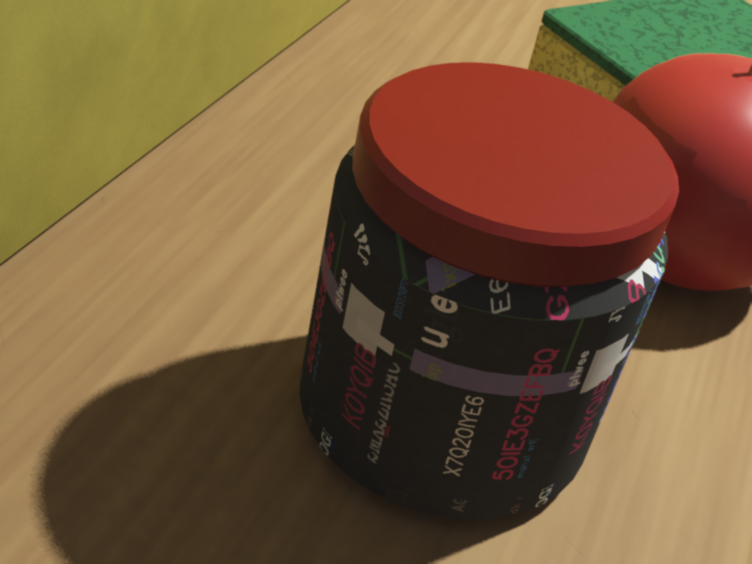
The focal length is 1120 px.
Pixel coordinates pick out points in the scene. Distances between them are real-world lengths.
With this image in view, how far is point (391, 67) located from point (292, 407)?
0.214 m

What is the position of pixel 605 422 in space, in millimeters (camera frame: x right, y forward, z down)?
(69, 335, 42)

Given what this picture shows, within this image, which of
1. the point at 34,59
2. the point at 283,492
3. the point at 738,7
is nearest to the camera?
the point at 283,492

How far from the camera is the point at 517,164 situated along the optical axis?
0.844ft

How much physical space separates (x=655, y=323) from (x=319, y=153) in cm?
14.0

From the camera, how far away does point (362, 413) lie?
279 millimetres

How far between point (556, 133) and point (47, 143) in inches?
6.23

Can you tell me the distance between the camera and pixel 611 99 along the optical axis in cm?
44.8

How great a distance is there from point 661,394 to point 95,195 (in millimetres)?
198

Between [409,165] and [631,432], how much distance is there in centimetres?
13.0

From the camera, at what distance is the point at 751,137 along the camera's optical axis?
34.4 centimetres

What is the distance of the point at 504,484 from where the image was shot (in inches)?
11.12

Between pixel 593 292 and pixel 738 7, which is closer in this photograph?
pixel 593 292

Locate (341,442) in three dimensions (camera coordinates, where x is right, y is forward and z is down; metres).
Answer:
(-0.009, 0.291, 0.042)

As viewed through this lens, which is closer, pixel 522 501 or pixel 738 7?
pixel 522 501

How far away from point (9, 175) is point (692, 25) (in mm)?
300

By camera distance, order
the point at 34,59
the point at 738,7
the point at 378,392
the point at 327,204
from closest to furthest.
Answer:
1. the point at 378,392
2. the point at 34,59
3. the point at 327,204
4. the point at 738,7

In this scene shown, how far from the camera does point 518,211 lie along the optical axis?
242 mm

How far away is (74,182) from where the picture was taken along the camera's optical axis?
362 millimetres

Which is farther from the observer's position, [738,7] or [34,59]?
[738,7]

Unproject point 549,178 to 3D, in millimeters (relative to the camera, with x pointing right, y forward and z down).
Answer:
(40, 255, -24)

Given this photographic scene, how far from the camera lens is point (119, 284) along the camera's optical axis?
34.6 cm

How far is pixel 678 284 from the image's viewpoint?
1.248 feet
